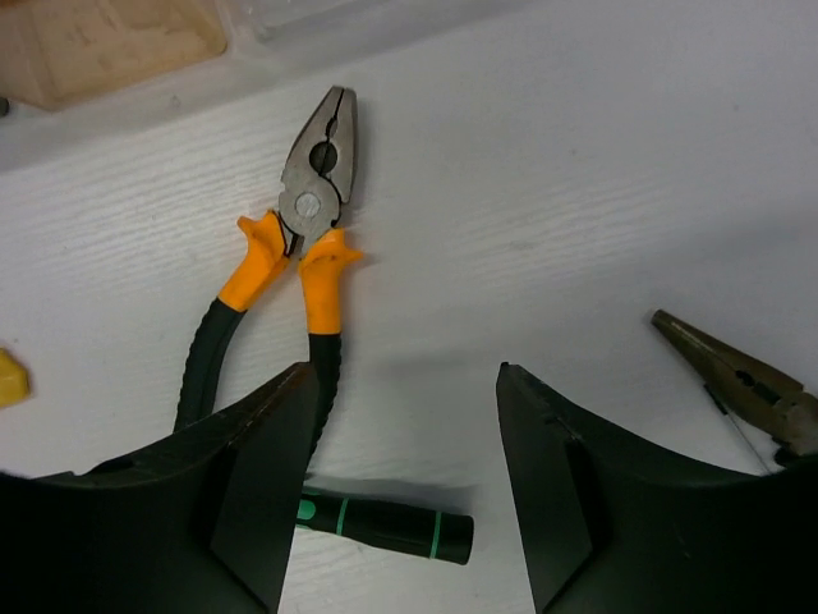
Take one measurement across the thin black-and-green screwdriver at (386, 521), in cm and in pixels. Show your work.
Actual size ≈ 1.6 cm
Edges: (381, 547), (390, 501)
Size in pixels = √((390 − 381)² + (547 − 501)²) = 47 px
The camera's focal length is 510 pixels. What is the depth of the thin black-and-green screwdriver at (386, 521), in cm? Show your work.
Distance = focal length × actual size ÷ size in pixels = 510 × 1.6 ÷ 47 = 17.4 cm
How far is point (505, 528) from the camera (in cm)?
19.3
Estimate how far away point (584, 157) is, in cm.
18.0
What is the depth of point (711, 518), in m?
0.047
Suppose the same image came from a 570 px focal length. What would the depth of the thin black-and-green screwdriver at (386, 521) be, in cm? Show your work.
Distance = focal length × actual size ÷ size in pixels = 570 × 1.6 ÷ 47 = 19.4 cm
